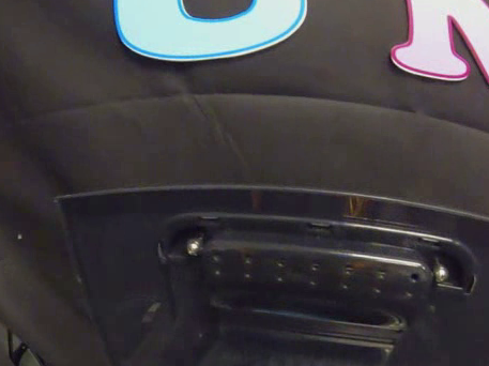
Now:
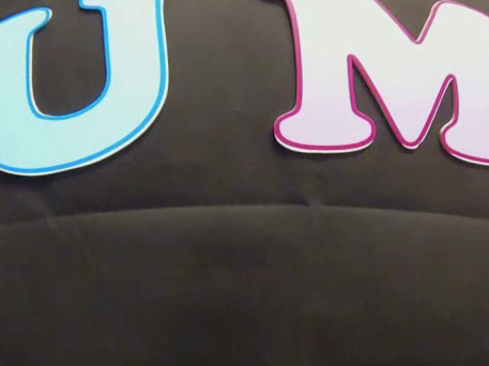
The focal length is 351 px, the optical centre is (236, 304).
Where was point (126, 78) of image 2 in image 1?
[270, 0]
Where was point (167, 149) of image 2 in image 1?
[304, 53]
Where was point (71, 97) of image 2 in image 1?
[218, 8]
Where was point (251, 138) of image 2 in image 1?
[370, 57]
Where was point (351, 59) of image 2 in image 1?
[450, 18]
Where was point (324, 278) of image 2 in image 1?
[422, 177]
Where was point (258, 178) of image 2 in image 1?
[375, 86]
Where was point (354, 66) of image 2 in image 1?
[452, 23]
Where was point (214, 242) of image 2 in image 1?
[335, 131]
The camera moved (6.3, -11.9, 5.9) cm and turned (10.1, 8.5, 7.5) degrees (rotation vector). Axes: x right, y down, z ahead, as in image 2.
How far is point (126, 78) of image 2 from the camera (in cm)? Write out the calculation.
Match in image 1: (270, 0)
Lens distortion: too large to triangulate
Depth ≈ 29.6 cm
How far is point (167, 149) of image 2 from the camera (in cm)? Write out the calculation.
Match in image 1: (304, 53)
Lens distortion: too large to triangulate
Depth ≈ 34.4 cm
